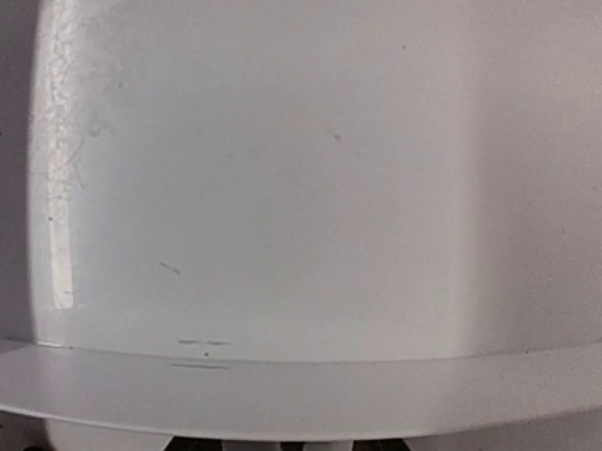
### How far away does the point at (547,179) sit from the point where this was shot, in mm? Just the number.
102

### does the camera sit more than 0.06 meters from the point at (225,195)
Yes.

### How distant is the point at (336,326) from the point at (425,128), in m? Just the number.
0.048

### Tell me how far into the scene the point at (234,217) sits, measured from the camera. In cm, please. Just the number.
9.9

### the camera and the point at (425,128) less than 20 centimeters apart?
Yes.

